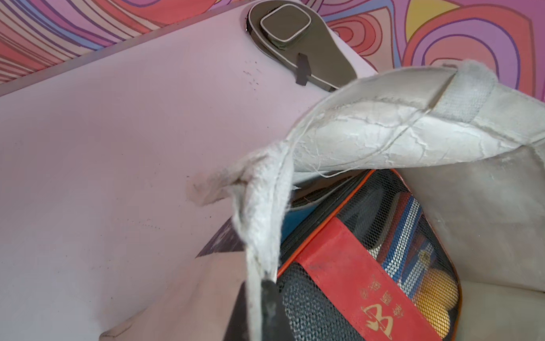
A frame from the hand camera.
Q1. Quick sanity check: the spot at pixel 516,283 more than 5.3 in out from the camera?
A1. yes

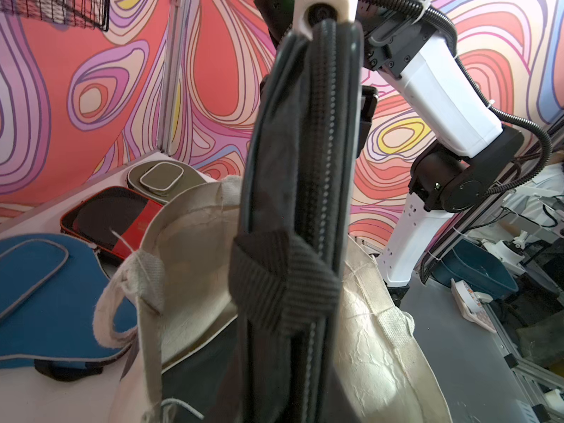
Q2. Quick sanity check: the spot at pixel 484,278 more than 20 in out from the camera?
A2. yes

